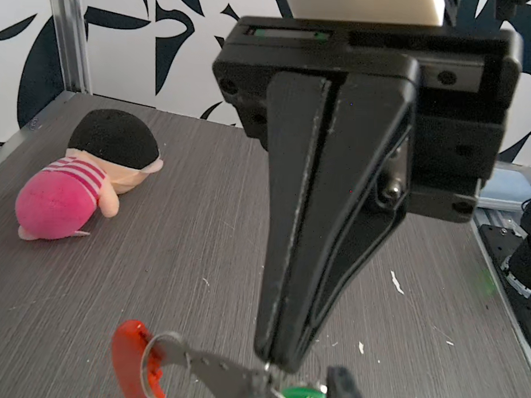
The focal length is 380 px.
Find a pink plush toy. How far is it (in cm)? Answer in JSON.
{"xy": [112, 155], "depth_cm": 48.3}
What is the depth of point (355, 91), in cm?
11.2
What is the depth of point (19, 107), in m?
0.609
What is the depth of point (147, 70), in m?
0.739
